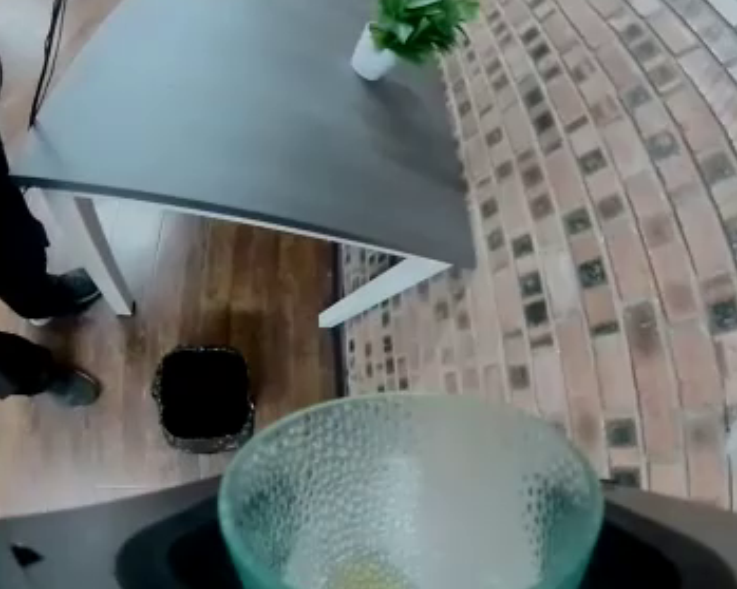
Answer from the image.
Given the spot at pixel column 153, row 457 and the spot at pixel column 227, row 277, the farther one from the lens is the spot at pixel column 227, row 277.
In camera coordinates, the spot at pixel column 645, row 476 has a depth of 31.7 cm.
The distance separating the spot at pixel column 227, row 277 and the spot at pixel column 161, row 467 is roughly 69.1 cm.
From the look of it, the spot at pixel column 505, row 201 is 61.9 cm from the camera.
The spot at pixel column 708, row 353 appears at a camera distance of 27.6 cm.
The distance of the spot at pixel column 681, row 389 from the spot at pixel column 153, row 457 is about 131.9 cm.
